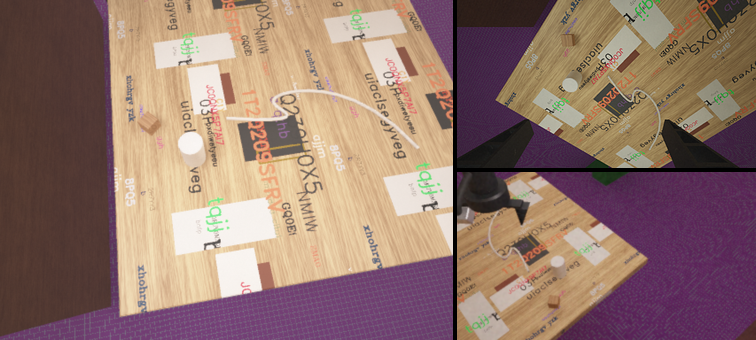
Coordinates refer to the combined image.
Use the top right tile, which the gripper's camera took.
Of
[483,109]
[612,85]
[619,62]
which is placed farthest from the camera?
[483,109]

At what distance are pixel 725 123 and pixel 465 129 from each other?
2578 mm

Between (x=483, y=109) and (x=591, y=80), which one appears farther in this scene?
(x=483, y=109)

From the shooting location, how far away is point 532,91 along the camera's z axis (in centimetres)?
42.1

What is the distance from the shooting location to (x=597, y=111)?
1.495 feet

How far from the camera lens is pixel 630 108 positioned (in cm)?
45.1

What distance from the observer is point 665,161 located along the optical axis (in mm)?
568

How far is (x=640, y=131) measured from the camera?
0.494 metres

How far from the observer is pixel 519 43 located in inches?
47.23

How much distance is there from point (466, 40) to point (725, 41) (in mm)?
1863

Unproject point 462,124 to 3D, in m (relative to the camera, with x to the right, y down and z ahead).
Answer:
(-1.816, 0.515, 1.600)

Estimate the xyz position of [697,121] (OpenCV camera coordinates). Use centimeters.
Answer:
(34.0, 14.1, 47.5)

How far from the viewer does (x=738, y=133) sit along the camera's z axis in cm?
167.4

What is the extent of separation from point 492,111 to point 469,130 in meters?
0.495

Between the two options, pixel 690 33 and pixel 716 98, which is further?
pixel 716 98

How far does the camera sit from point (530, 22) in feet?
3.441

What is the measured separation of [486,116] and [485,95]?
0.996 feet
